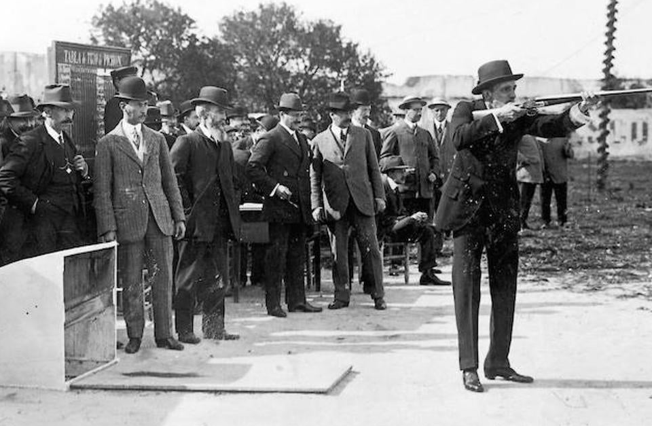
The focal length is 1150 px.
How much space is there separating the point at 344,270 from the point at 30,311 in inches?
177

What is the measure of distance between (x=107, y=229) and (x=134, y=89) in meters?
1.13

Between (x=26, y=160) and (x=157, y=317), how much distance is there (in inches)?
65.0

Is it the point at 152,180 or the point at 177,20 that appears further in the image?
the point at 177,20

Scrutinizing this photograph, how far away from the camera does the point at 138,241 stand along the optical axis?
29.8 feet

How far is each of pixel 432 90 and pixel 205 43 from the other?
9571 mm

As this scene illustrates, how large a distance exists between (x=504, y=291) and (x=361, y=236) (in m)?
3.73

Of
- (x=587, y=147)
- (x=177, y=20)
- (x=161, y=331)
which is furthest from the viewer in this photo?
(x=587, y=147)

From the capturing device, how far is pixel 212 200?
9.57m

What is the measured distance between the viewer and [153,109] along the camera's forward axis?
44.4 ft

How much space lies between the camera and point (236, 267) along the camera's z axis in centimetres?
1217

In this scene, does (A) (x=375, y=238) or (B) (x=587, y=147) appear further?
(B) (x=587, y=147)

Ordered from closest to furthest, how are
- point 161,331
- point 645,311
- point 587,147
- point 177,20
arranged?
point 161,331, point 645,311, point 177,20, point 587,147

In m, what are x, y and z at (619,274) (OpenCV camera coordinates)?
(3.50, 0.74, 13.87)

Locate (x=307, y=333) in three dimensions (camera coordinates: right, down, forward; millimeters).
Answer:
(-161, 1038, 9906)

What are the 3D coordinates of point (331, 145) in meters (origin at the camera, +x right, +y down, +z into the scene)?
(0.06, -0.68, 11.61)

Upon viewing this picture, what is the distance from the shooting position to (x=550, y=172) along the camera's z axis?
19.2 meters

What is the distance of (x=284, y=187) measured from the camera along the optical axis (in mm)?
10921

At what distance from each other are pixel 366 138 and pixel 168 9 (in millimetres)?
35791

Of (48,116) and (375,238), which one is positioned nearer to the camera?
(48,116)

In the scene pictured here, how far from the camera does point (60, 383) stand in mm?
7625

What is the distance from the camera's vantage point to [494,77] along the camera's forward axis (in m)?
7.88

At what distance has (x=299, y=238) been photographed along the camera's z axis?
1131 cm
